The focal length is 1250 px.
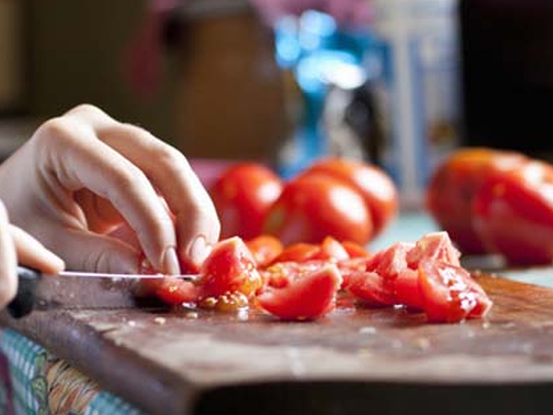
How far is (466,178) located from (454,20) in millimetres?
559

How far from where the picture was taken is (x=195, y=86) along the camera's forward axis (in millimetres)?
2281

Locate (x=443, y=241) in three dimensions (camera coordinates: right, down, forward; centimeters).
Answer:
(10, 2, 76)

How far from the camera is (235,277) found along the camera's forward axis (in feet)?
2.40

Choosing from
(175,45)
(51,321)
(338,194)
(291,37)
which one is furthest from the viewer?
(175,45)

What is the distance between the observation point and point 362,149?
177 cm

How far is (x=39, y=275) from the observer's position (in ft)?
2.12

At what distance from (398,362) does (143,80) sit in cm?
188

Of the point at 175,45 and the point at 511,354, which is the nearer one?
the point at 511,354

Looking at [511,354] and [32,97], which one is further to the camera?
[32,97]

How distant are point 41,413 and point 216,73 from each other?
5.04 ft

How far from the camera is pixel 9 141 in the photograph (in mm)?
3338

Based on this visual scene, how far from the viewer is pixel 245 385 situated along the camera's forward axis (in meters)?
0.50

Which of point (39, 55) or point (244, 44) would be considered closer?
point (244, 44)

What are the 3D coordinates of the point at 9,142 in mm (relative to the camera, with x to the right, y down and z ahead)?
(-702, -171, 3287)

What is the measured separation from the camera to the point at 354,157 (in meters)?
1.78

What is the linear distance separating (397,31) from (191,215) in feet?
3.01

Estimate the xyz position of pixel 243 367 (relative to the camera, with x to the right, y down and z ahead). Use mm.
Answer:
(-14, 68, 531)

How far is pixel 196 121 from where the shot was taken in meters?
2.29

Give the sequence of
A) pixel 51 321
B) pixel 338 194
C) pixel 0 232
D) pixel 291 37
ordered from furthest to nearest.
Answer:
pixel 291 37 > pixel 338 194 > pixel 51 321 > pixel 0 232

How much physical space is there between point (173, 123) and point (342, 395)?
8.66 ft

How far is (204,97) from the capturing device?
2238 mm

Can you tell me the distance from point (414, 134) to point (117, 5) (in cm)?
215
